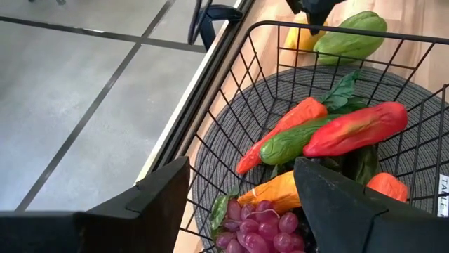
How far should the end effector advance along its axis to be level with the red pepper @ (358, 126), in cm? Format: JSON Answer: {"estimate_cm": 13.5}
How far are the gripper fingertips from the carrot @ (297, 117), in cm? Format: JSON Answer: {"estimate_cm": 20.8}
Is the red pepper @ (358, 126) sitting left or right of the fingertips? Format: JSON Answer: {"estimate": "right"}
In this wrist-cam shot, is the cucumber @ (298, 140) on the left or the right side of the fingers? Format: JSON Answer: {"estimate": "right"}
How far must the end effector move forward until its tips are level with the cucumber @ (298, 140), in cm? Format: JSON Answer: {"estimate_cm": 14.3}
